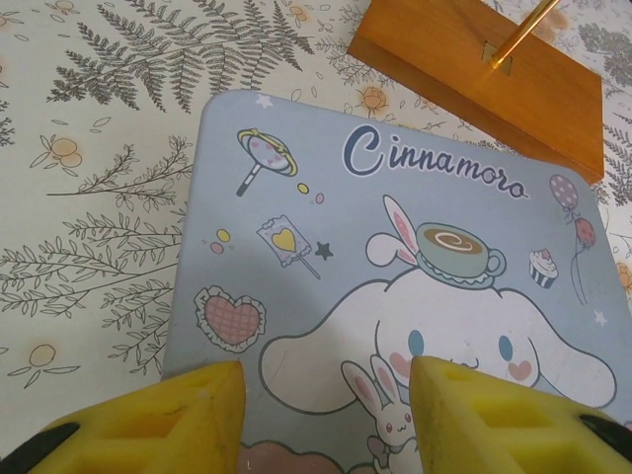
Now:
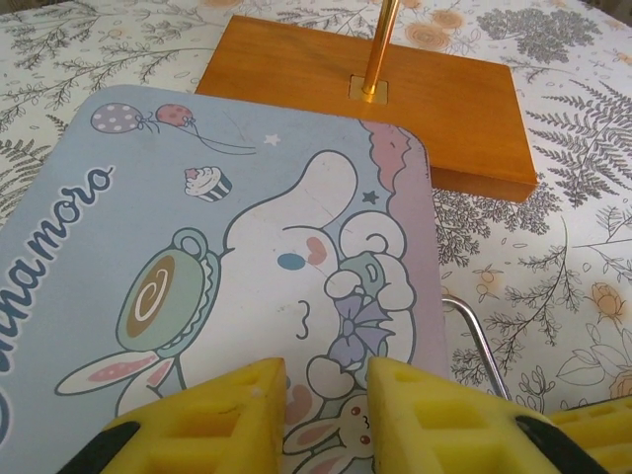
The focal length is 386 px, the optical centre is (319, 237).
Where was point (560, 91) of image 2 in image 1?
[627, 113]
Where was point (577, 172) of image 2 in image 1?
[624, 180]
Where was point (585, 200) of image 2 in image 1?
[625, 203]
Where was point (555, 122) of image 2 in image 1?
[618, 137]
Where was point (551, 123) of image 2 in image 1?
[615, 137]
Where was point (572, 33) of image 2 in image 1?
out of view
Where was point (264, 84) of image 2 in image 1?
[421, 24]
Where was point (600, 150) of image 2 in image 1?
out of view
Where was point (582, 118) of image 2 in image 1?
out of view
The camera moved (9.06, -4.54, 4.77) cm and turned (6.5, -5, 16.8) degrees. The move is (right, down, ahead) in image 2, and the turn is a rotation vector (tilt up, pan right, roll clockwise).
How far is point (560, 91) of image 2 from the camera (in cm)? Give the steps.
In image 1: (627, 113)
Lens distortion: small
Corrected for the turn = (627, 113) rotated by (-6.5, 5, -16.8) degrees = (625, 63)
Shift in x = 625 − 560 = 65 px
Pixels from centre = 625 − 319 = 306 px
Depth = (focal length × move right − pixels from centre × move ahead) / shift = (386 × 9.06 − 306 × 4.77) / 65 = (3497.16 − 1459.62) / 65 = 2037.54 / 65 = 31.3 cm
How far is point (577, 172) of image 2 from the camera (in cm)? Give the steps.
In image 1: (624, 180)
Lens distortion: small
Corrected for the turn = (624, 180) rotated by (-6.5, 5, -16.8) degrees = (649, 126)
Shift in x = 649 − 577 = 72 px
Pixels from centre = 649 − 319 = 330 px
Depth = (focal length × move right − pixels from centre × move ahead) / shift = (386 × 9.06 − 330 × 4.77) / 72 = (3497.16 − 1574.1) / 72 = 1923.06 / 72 = 26.7 cm
